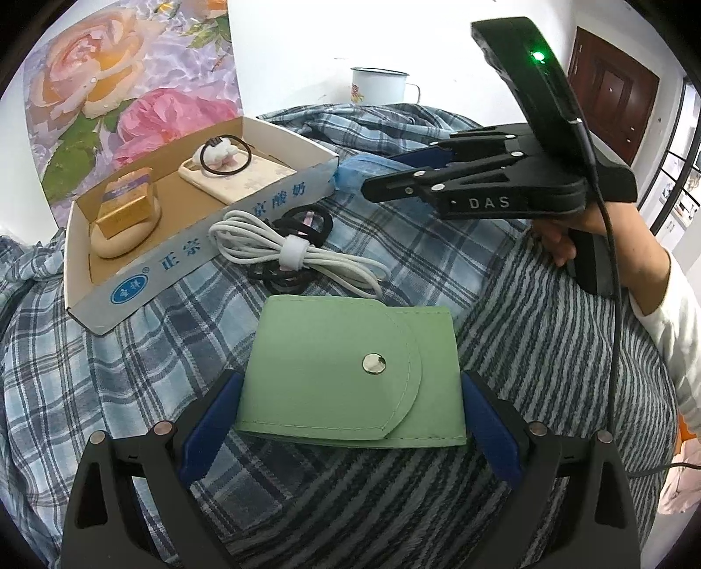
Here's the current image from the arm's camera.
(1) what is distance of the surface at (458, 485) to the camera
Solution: Somewhere near 3.3 in.
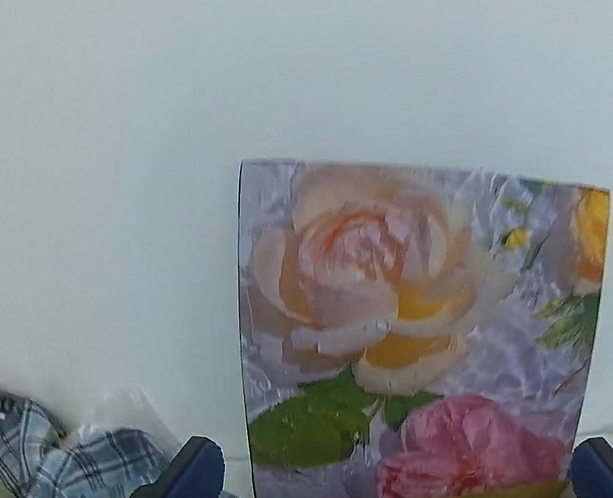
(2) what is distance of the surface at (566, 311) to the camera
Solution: Somewhere near 11.3 in.
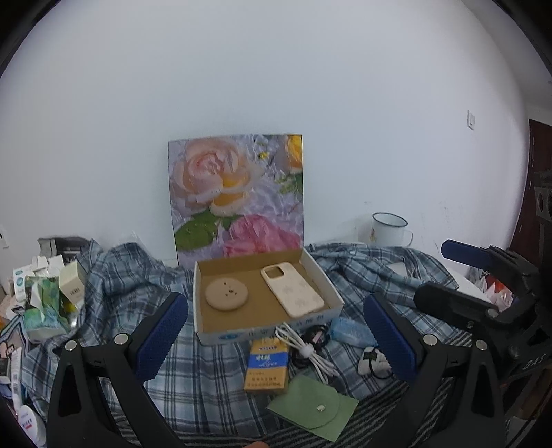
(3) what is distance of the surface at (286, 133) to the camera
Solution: Somewhere near 17.8 in.
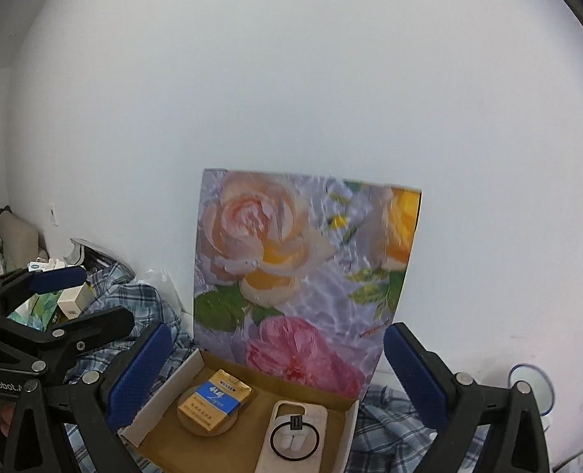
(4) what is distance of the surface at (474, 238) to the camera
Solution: Somewhere near 10.1 in.
